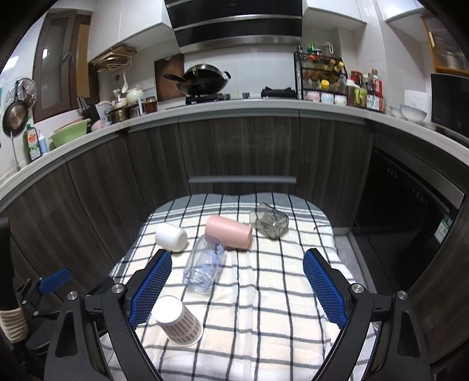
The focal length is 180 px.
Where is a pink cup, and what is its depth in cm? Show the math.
Position in the image: (235, 234)
Edge pixels: (206, 225), (251, 240)
Span in the image = √((251 − 206)² + (240 − 225)²) = 47 px
Real span ≈ 11.3 cm
Depth = focal length × real span / span in the image = 180 × 11.3 / 47 = 43.3 cm
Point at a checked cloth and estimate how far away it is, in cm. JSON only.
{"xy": [267, 328], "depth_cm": 26.2}
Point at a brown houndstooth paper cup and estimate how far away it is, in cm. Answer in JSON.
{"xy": [183, 328], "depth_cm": 21.5}
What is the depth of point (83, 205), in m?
0.63
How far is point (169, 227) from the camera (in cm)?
42.9
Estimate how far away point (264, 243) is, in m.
0.46
